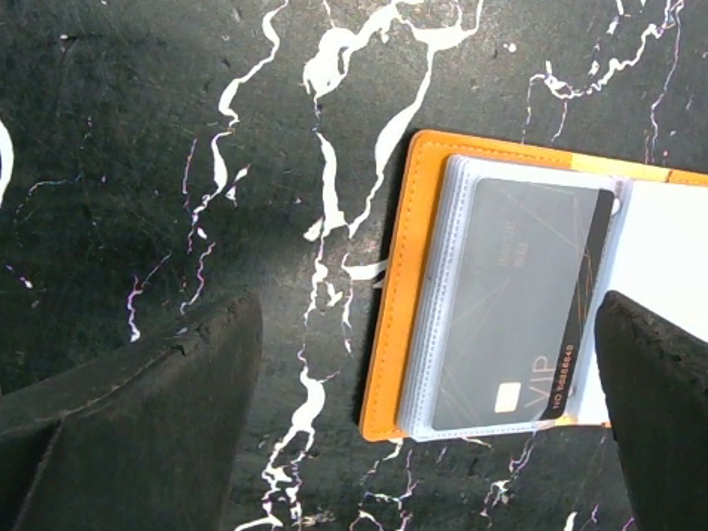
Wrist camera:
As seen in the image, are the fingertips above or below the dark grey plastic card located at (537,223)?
Below.
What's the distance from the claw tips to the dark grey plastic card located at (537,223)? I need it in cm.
7.0 centimeters.
